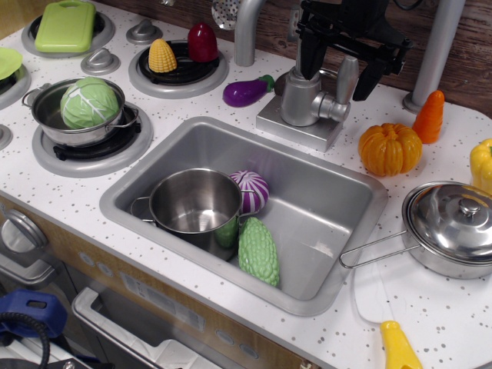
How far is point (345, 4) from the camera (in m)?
0.385
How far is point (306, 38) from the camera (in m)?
0.425
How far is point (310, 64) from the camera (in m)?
0.443
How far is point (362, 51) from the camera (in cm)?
41.1
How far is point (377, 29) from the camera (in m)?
0.400
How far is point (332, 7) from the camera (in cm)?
41.8
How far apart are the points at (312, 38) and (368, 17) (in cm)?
5.7
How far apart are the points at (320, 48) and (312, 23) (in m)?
0.031
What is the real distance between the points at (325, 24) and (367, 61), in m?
0.060
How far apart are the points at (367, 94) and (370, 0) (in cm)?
8.8
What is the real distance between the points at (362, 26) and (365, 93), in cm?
6.3
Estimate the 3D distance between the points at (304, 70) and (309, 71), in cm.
0.6
